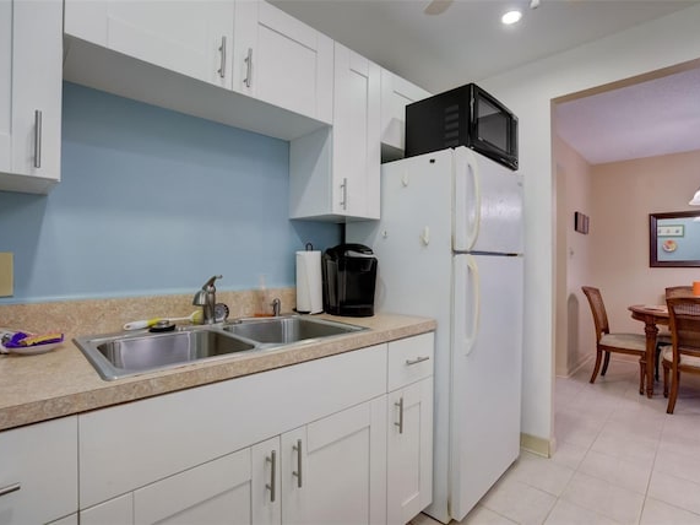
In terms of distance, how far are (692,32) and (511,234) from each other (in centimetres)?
124

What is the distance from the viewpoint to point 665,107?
2.92 metres

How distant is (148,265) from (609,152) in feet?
15.8

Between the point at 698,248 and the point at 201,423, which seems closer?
the point at 201,423

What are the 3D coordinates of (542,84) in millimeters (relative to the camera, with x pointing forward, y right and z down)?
(2190, 1176, -1087)

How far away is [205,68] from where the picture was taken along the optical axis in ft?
4.14

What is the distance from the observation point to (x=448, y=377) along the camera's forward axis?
5.30 ft

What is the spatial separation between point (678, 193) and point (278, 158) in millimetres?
4682

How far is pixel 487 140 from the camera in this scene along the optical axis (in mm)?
1772

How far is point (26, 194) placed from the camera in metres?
1.23

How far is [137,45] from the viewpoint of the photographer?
44.4 inches

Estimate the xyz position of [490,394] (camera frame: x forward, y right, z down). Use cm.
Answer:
(176, 69, 64)

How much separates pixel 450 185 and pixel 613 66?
1.26 metres

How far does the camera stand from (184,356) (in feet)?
4.56

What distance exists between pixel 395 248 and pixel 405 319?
0.37 metres

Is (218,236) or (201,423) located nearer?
(201,423)

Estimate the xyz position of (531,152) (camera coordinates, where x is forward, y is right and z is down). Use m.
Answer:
(2.25, 1.14, -0.68)

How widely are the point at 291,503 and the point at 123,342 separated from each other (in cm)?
76

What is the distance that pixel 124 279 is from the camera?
1421 mm

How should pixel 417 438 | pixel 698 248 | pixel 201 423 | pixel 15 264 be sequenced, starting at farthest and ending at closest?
pixel 698 248, pixel 417 438, pixel 15 264, pixel 201 423

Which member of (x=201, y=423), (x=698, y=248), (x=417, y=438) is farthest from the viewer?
(x=698, y=248)

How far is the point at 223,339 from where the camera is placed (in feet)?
4.51

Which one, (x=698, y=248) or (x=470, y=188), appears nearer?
(x=470, y=188)
